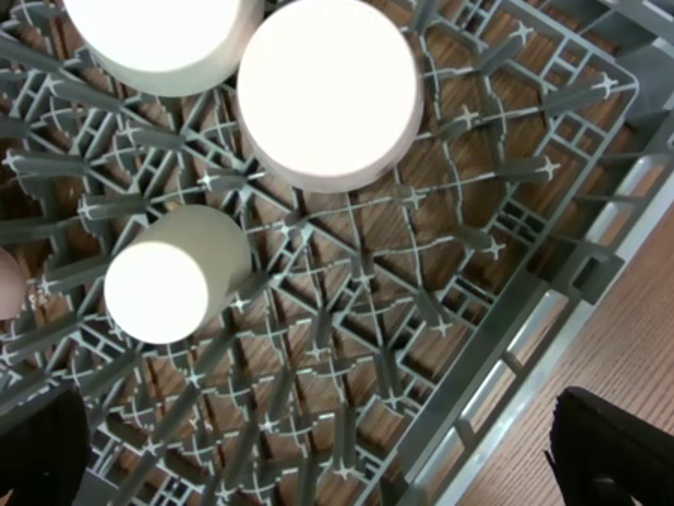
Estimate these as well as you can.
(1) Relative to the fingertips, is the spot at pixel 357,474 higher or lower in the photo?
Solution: Lower.
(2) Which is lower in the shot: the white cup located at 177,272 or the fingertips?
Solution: The fingertips.
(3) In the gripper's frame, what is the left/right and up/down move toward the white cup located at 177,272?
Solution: Left by 3.0 inches and down by 2.1 inches.
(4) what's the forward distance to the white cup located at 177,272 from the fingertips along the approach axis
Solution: ~6.0 inches.
